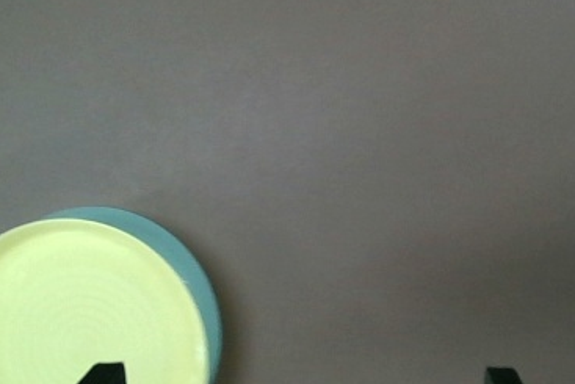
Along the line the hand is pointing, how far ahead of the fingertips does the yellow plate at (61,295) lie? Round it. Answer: Roughly 24 centimeters ahead of the tips.
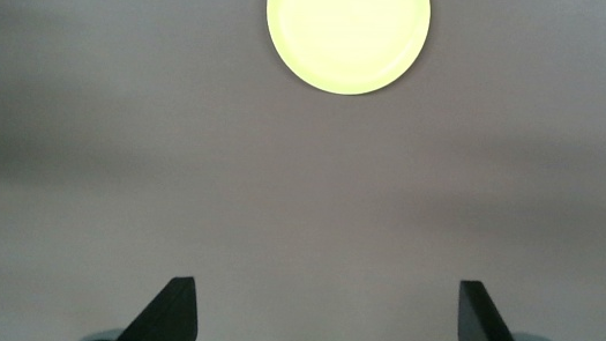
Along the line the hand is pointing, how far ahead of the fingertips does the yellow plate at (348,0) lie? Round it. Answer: Roughly 37 centimeters ahead of the tips.
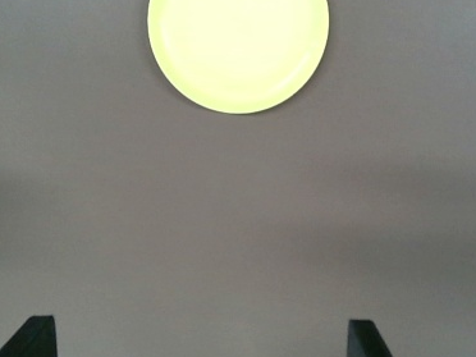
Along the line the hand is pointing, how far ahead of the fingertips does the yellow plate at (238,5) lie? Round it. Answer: Roughly 37 centimeters ahead of the tips.
